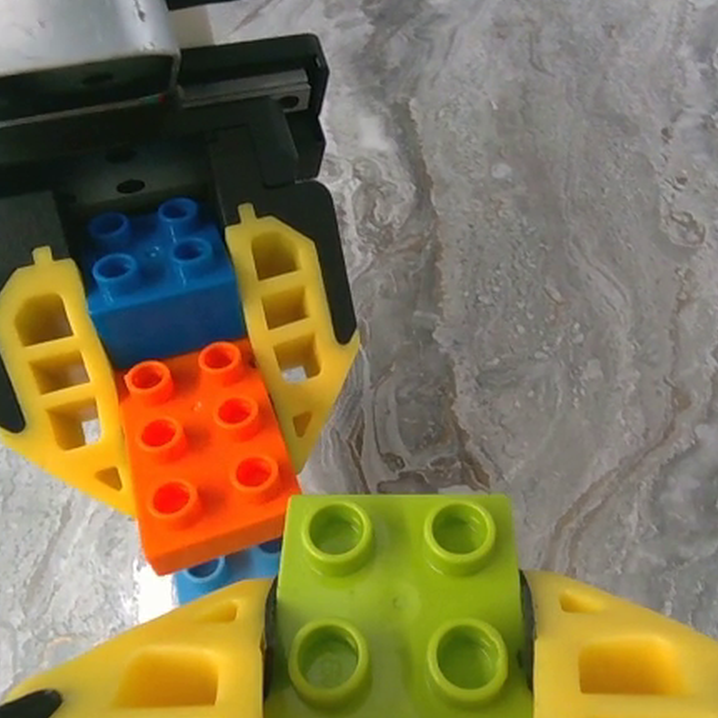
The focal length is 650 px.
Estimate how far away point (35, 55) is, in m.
0.081
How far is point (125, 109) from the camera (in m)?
0.139
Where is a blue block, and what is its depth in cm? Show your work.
Pixel: (160, 280)
Endpoints: (87, 298), (229, 261)
Size in pixels = sqrt((229 - 87)^2 + (298 - 261)^2) = 147 px
Physical size ≈ 3.1 cm
Distance from the camera = focal length * physical size / size in pixels = 650 * 3.1 / 147 = 13.7 cm
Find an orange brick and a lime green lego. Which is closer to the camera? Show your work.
Orange brick: pixel (212, 472), depth ≈ 13.2 cm
Lime green lego: pixel (397, 633), depth ≈ 7.8 cm
Comparison: 7.8 < 13.2
Closer to the camera: lime green lego
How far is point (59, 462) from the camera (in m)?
0.141
